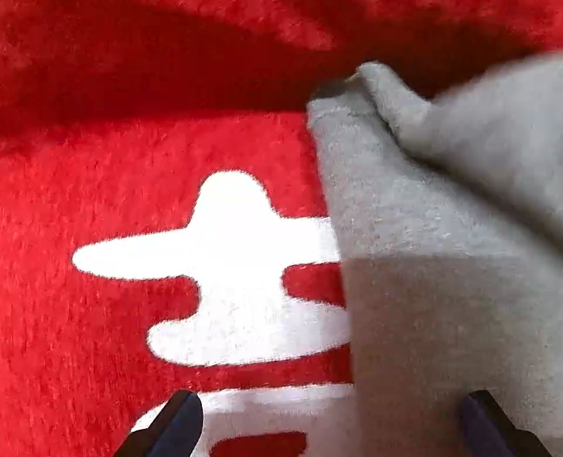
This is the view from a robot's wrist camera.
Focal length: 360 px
Ranking the spot at x=224, y=64 and the red plush cover seen at x=95, y=158 by distance from the camera, which comes out farther?
[a] the spot at x=224, y=64
[b] the red plush cover seen at x=95, y=158
Answer:
b
How far is the spot at x=201, y=208 from me, looking through this camera?
[a] 0.049 m
[b] 0.388 m
[c] 0.195 m
[d] 0.098 m
Answer:
c
How far off is the spot at x=147, y=101 from whoever took this picture?
[a] 0.202 m
[b] 0.328 m
[c] 0.533 m
[d] 0.865 m
Answer:
a
